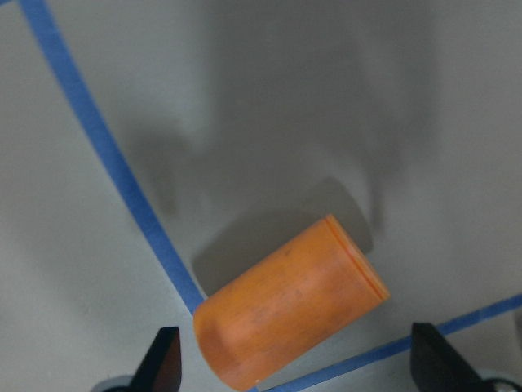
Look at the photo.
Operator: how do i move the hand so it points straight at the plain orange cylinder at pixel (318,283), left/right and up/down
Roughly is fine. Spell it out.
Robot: one centimetre to the right and two centimetres up
